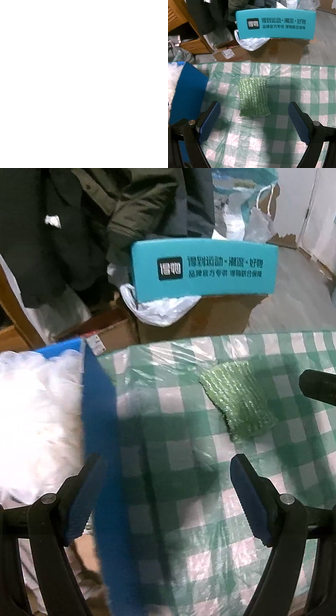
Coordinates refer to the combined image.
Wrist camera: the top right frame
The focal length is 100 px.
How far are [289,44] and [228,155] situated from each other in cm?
50.5

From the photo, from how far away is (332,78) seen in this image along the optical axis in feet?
0.717

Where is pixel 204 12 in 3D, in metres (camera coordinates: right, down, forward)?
(-0.250, -0.362, 0.367)

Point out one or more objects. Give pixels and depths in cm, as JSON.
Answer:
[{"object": "green checked tablecloth", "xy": [313, 95], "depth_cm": 22.8}]

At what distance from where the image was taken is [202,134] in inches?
2.60

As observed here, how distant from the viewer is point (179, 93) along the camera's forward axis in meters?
0.194

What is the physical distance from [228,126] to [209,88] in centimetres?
12.9

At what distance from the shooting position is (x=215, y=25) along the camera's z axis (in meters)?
0.444

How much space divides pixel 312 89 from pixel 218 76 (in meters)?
0.277

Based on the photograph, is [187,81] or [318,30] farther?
[318,30]

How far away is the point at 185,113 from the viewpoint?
0.213 meters

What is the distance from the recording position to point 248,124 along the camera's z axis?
0.788 ft

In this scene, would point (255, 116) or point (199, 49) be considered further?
point (199, 49)

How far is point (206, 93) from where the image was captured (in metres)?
0.287

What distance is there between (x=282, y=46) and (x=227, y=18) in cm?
32.2

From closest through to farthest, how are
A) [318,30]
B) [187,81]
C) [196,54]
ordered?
[187,81]
[318,30]
[196,54]

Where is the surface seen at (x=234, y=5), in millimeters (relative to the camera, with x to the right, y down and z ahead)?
(-71, -304, 286)

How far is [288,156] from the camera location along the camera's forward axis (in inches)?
7.42
